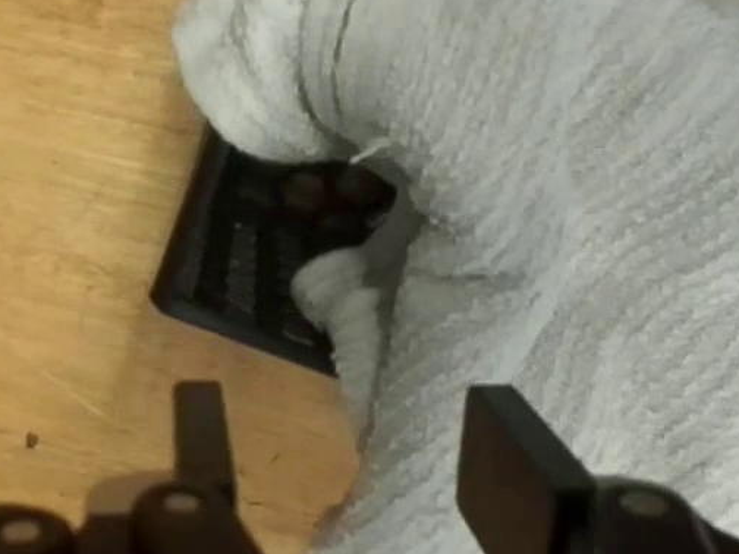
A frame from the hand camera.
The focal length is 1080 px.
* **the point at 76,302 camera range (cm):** 37
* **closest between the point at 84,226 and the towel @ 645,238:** towel @ 645,238
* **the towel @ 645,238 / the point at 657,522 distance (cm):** 11
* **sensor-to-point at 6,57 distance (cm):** 34
